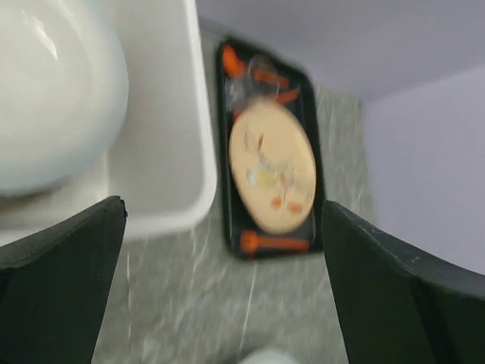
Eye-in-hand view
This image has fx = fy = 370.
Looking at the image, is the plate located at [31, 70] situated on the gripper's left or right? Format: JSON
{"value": "left"}
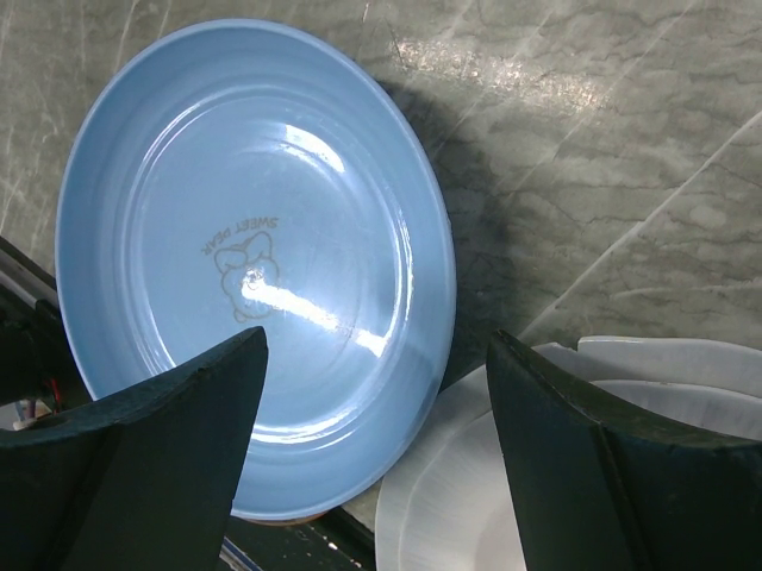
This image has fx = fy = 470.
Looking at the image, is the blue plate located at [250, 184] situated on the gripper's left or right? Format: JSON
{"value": "left"}
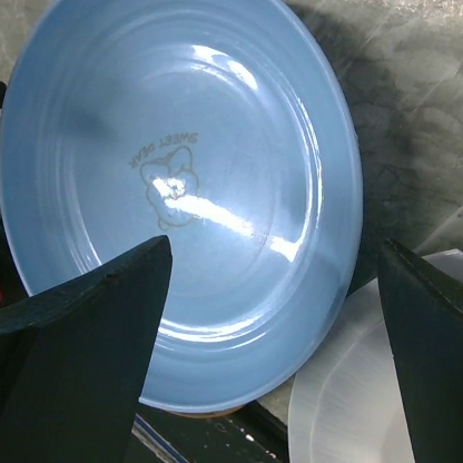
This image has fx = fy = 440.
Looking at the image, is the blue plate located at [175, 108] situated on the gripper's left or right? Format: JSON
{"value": "left"}
